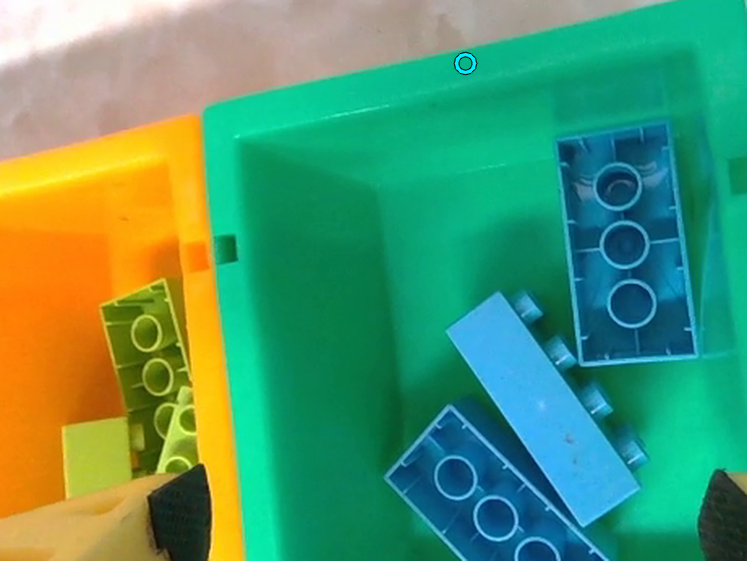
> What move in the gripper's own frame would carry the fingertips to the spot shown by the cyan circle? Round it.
The fingertips need to go 0 inches to the right, 2 inches up and 3 inches forward.
